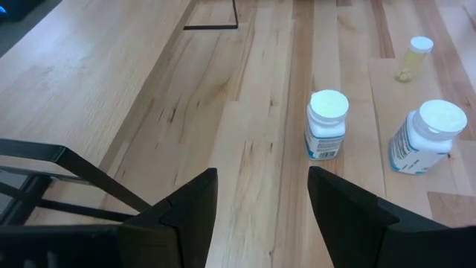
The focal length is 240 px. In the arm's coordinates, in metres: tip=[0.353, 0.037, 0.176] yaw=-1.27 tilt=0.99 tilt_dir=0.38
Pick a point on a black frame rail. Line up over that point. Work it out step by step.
Black frame rail: at (48, 152)
Spot straight below the gripper: (271, 255)
Gap right in the image ≈ -0.126 m
Gap up in the image ≈ 0.027 m
Image right, in the arm's axes = (cos(yaw), sin(yaw)) = (cos(-1.27), sin(-1.27)) = (0.296, -0.955)
Image up, in the arm's axes = (-sin(yaw), cos(yaw)) = (0.955, 0.296)
Move = gap right × image right + gap up × image up = -0.126 × (0.296, -0.955) + 0.027 × (0.955, 0.296) = (-0.012, 0.128) m
Target = tip + move = (0.353, 0.037) + (-0.012, 0.128) = (0.341, 0.165) m
Distance to move = √((-0.012)² + 0.128²) = 0.129 m
Already lined up (within 0.02 m)? 0.129 ≥ 0.02, so no
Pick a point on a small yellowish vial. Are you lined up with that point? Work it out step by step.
Small yellowish vial: at (420, 48)
Spot straight below the gripper: (271, 255)
Gap right in the image ≈ 0.212 m
Gap up in the image ≈ 0.226 m
Image right, in the arm's axes = (cos(yaw), sin(yaw)) = (cos(-1.27), sin(-1.27)) = (0.296, -0.955)
Image up, in the arm's axes = (-sin(yaw), cos(yaw)) = (0.955, 0.296)
Move = gap right × image right + gap up × image up = 0.212 × (0.296, -0.955) + 0.226 × (0.955, 0.296) = (0.279, -0.136) m
Target = tip + move = (0.353, 0.037) + (0.279, -0.136) = (0.632, -0.099) m
Distance to move = √(0.279² + (-0.136)²) = 0.310 m
Lined up (within 0.02 m)? 0.310 ≥ 0.02, so no
